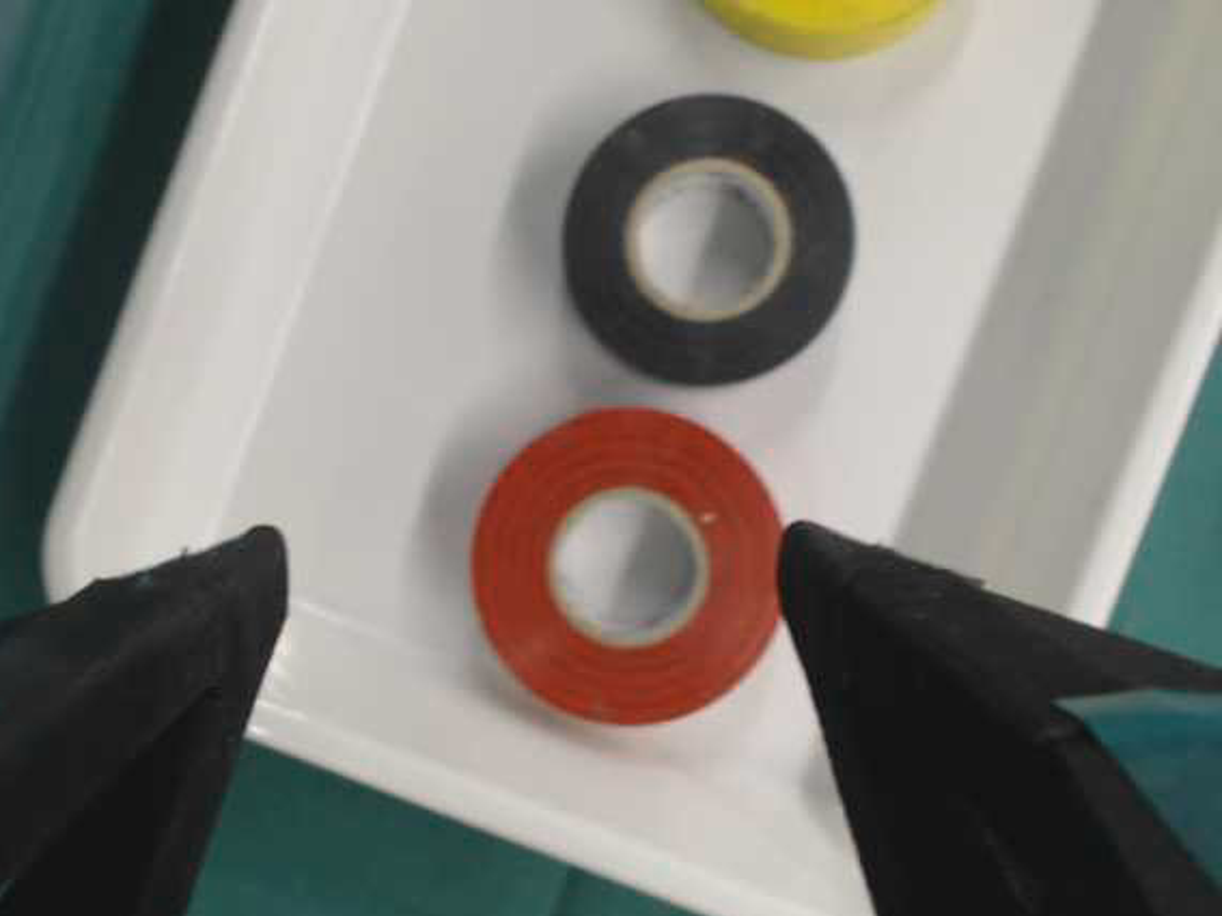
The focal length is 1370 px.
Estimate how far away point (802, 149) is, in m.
0.309
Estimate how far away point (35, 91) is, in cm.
34.1
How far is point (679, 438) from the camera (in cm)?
31.5
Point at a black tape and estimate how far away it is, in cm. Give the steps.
Pixel: (673, 345)
Edge pixels: (563, 239), (852, 239)
Size in pixels = 852 − 563 = 289 px
Actual size ≈ 6.5 cm
Distance from the camera = focal length × actual size / size in pixels = 1370 × 6.5 / 289 = 30.8 cm
